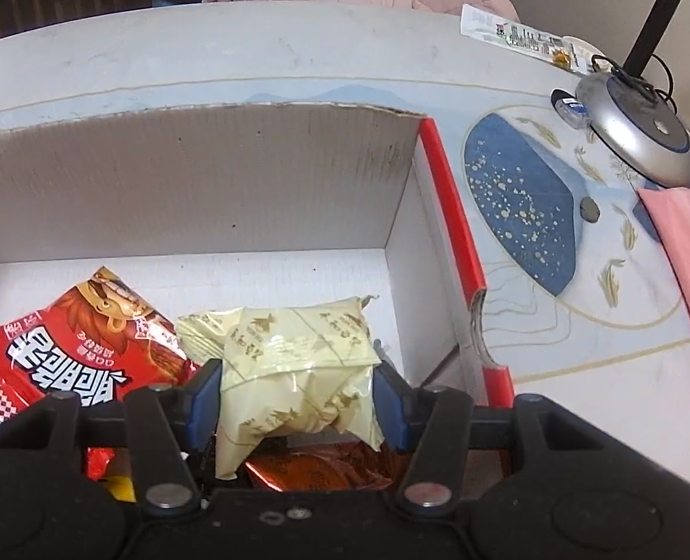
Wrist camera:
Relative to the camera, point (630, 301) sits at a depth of 28.9 cm.
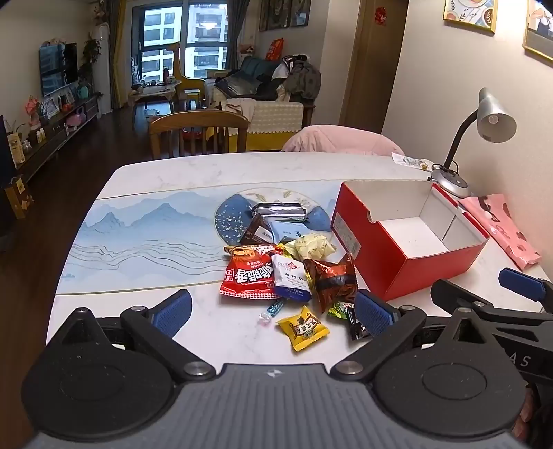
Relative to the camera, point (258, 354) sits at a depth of 31.6 cm.
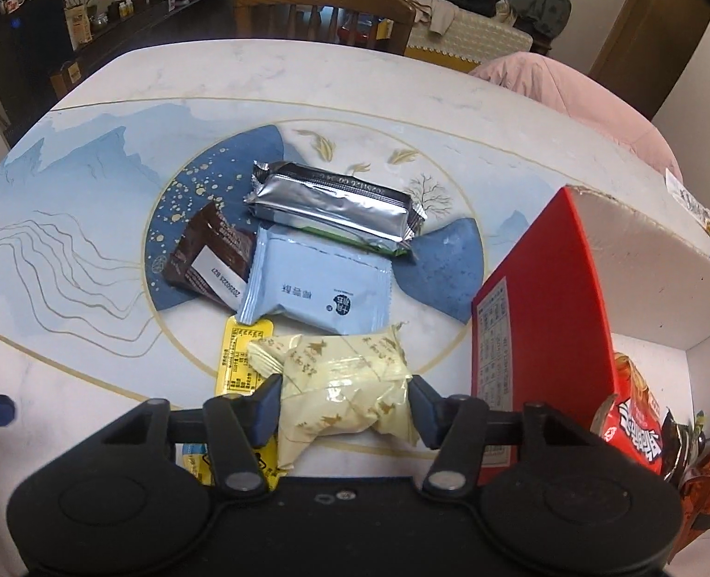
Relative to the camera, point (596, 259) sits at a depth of 16.2 cm.
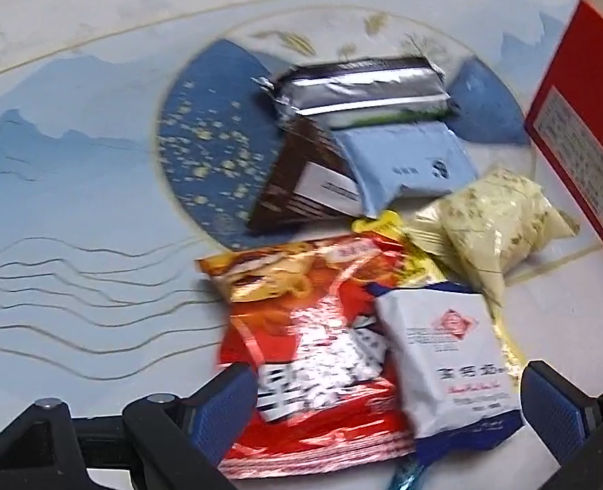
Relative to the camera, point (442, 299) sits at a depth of 21.3 cm.
